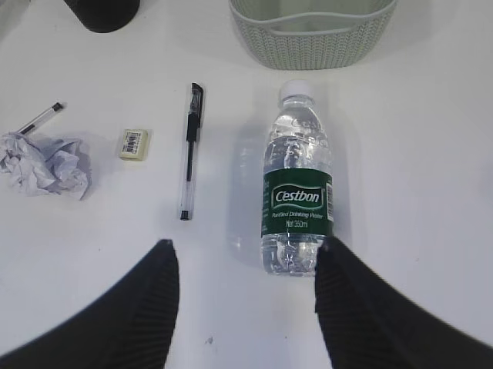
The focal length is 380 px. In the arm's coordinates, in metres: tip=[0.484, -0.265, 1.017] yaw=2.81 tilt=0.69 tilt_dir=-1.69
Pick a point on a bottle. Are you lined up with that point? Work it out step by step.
Bottle: at (296, 213)
Going straight down, the gripper lands at: (279, 258)
Gap right in the picture ≈ 0.015 m
Gap up in the picture ≈ 0.035 m
Picture right, in the arm's axes = (cos(yaw), sin(yaw)) = (cos(2.81), sin(2.81)) = (-0.946, 0.326)
Picture up, in the arm's axes = (-sin(yaw), cos(yaw)) = (-0.326, -0.946)
Move = gap right * picture right + gap up * picture up = 0.015 * (-0.946, 0.326) + 0.035 * (-0.326, -0.946) = (-0.026, -0.028) m
New position = tip + move = (0.484, -0.265) + (-0.026, -0.028) = (0.458, -0.293) m
Distance to move = sqrt((-0.026)^2 + (-0.028)^2) = 0.038 m
Lined up (within 0.02 m)? 0.038 >= 0.02, so no
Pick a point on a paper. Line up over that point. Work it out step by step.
Paper: at (41, 168)
Going straight down, the gripper lands at: (279, 258)
Gap right in the picture ≈ -0.216 m
Gap up in the picture ≈ 0.083 m
Picture right, in the arm's axes = (cos(yaw), sin(yaw)) = (cos(2.81), sin(2.81)) = (-0.946, 0.326)
Picture up, in the arm's axes = (-sin(yaw), cos(yaw)) = (-0.326, -0.946)
Move = gap right * picture right + gap up * picture up = -0.216 * (-0.946, 0.326) + 0.083 * (-0.326, -0.946) = (0.177, -0.149) m
New position = tip + move = (0.484, -0.265) + (0.177, -0.149) = (0.661, -0.414) m
Distance to move = sqrt(0.177^2 + (-0.149)^2) = 0.231 m
Lined up before moving (within 0.02 m)? 0.231 >= 0.02, so no
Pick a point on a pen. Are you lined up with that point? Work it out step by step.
Pen: at (197, 91)
Going straight down, the gripper lands at: (279, 258)
Gap right in the picture ≈ -0.087 m
Gap up in the picture ≈ 0.177 m
Picture right, in the arm's axes = (cos(yaw), sin(yaw)) = (cos(2.81), sin(2.81)) = (-0.946, 0.326)
Picture up, in the arm's axes = (-sin(yaw), cos(yaw)) = (-0.326, -0.946)
Move = gap right * picture right + gap up * picture up = -0.087 * (-0.946, 0.326) + 0.177 * (-0.326, -0.946) = (0.025, -0.196) m
New position = tip + move = (0.484, -0.265) + (0.025, -0.196) = (0.509, -0.461) m
Distance to move = sqrt(0.025^2 + (-0.196)^2) = 0.198 m
Lined up (within 0.02 m)? 0.198 >= 0.02, so no
